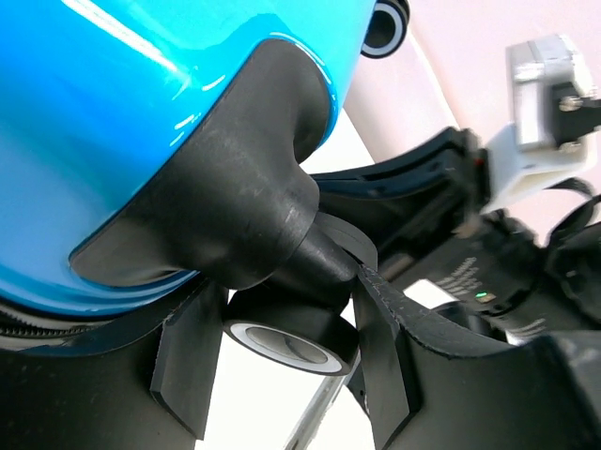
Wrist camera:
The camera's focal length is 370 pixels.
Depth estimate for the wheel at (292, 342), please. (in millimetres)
134 millimetres
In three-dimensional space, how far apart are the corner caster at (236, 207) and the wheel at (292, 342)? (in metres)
0.063 metres
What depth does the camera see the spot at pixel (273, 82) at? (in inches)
3.9 inches
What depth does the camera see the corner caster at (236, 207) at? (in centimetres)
9.4 centimetres
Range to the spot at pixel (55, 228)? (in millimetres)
87 millimetres
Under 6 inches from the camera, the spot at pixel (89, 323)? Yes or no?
Yes
